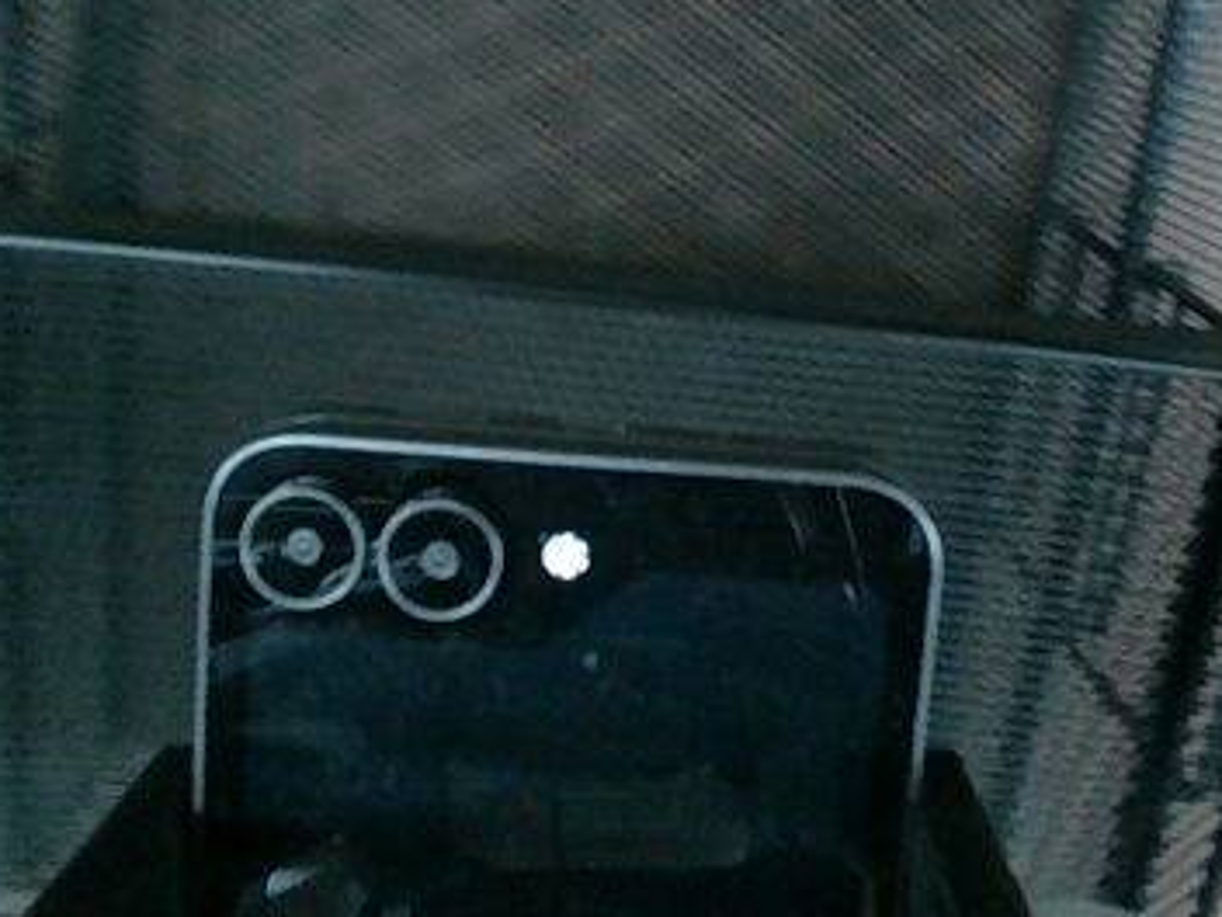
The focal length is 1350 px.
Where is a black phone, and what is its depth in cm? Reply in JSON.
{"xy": [560, 731], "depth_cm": 13.5}
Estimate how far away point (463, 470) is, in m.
0.13
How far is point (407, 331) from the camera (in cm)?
34.6
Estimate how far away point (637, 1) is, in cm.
33.4
